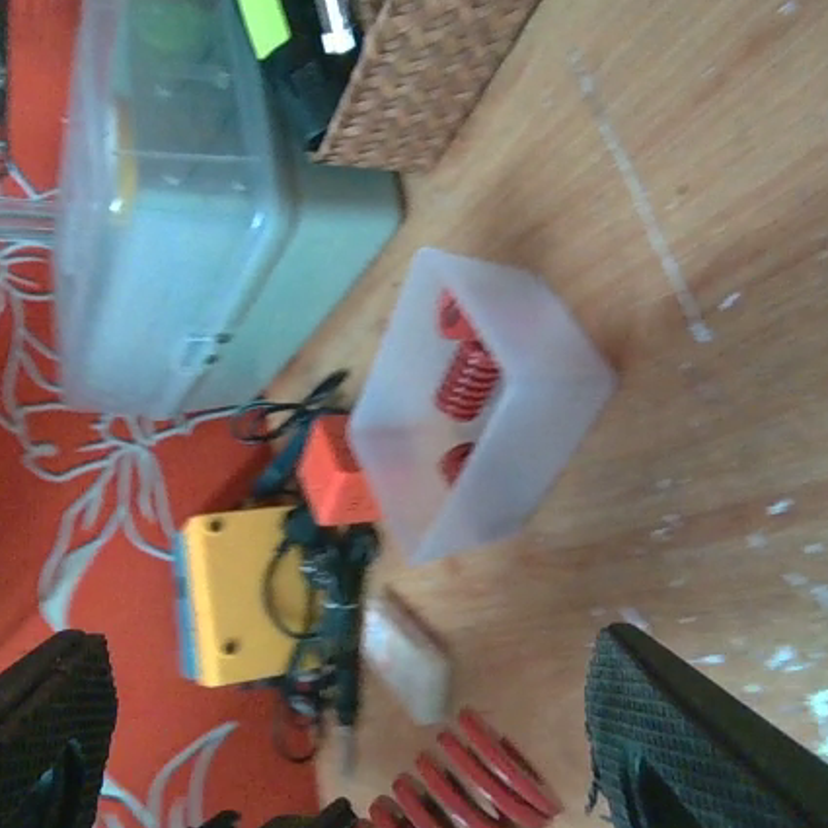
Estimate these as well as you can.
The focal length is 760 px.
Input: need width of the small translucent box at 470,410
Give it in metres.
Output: ~0.129 m
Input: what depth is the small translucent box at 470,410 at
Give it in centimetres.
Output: ~45.3 cm
